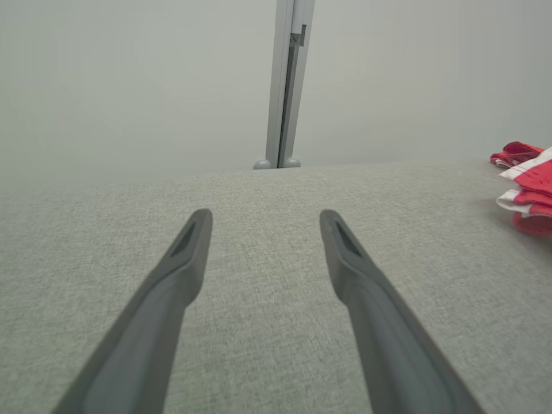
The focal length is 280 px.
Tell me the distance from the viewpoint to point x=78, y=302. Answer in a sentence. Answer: Point x=78, y=302 has a depth from the camera of 151 millimetres.
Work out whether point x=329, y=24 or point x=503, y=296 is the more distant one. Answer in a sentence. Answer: Given point x=329, y=24 and point x=503, y=296, the farther one from the lens is point x=329, y=24.
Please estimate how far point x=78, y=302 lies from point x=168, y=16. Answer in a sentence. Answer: A string stretched from point x=78, y=302 to point x=168, y=16 would measure 466 millimetres.
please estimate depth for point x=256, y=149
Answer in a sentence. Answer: Point x=256, y=149 sits 607 millimetres from the camera.
